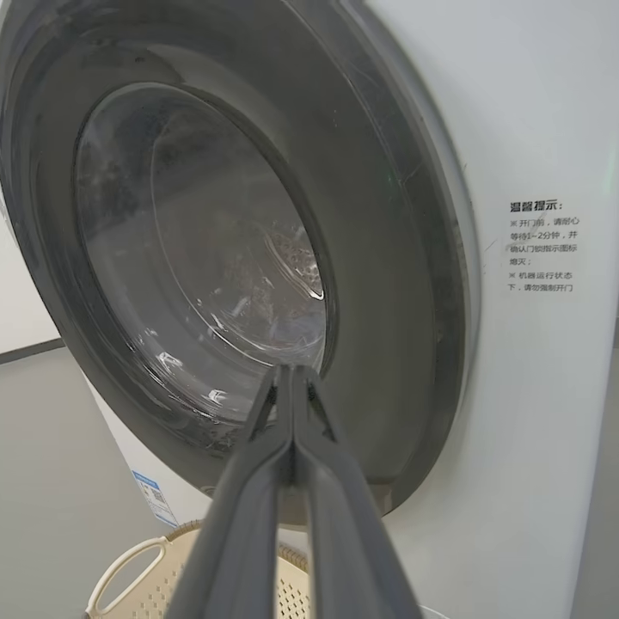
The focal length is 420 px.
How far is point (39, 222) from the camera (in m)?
0.400
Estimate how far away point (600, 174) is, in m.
0.166
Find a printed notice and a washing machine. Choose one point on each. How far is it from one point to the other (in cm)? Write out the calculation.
Printed notice: pixel (544, 239), depth ~ 18.8 cm
Washing machine: pixel (315, 174), depth ~ 19.5 cm
Offset in the image plane ~ 10.7 cm
Depth offset = 19.5 - 18.8 = 0.7 cm
Total distance = sqrt(offset in the image plane**2 + depth offset**2) = sqrt(10.7**2 + 0.7**2) = 10.7 cm
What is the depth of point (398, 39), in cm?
18.6
